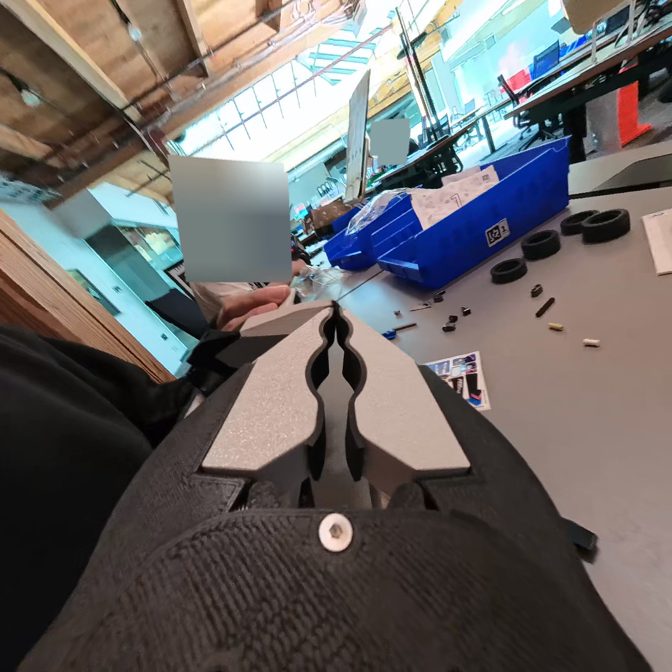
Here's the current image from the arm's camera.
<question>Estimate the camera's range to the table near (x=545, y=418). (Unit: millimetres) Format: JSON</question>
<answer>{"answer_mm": 216}</answer>
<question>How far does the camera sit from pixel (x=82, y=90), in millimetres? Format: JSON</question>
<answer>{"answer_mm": 3348}</answer>
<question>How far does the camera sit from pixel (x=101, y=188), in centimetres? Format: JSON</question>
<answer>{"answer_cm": 456}</answer>
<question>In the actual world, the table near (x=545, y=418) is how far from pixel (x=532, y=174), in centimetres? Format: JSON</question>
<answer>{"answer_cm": 40}</answer>
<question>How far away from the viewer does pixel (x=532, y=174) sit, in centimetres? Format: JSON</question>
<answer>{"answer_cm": 43}</answer>
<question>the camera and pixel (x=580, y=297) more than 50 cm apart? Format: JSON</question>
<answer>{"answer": false}</answer>
